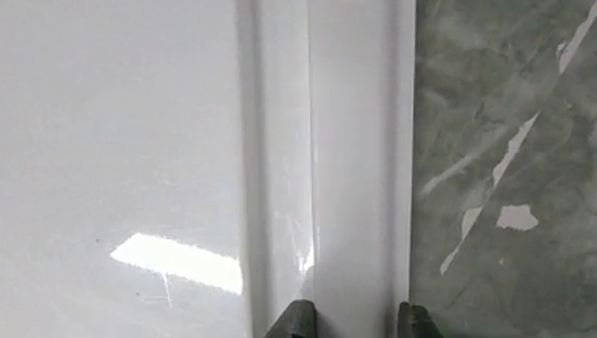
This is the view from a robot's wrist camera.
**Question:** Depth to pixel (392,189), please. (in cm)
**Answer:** 15.1

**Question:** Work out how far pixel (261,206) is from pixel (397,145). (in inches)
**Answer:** 1.3

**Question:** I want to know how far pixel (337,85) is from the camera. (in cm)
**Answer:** 14.9

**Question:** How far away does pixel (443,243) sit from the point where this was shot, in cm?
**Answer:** 15.2

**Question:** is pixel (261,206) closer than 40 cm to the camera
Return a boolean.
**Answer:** true

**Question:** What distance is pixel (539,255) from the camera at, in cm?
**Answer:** 15.0

